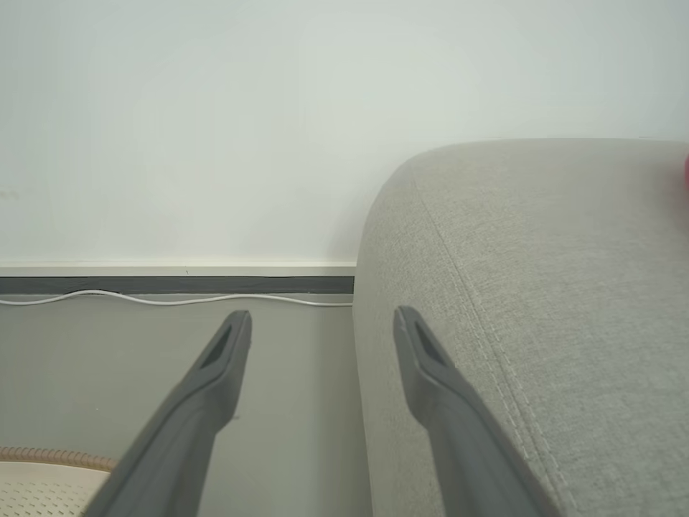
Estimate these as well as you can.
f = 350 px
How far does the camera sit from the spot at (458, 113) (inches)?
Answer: It's about 20.8 inches away.
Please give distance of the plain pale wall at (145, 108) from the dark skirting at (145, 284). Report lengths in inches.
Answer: approx 13.3 inches
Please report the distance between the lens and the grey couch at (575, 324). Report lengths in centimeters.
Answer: Close to 17.2 centimeters.
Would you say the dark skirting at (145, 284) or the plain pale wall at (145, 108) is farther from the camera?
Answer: The dark skirting lies farther out.
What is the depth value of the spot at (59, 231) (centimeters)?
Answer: Roughly 58.9 centimeters.
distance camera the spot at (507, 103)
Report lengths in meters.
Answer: 0.524 meters or so.
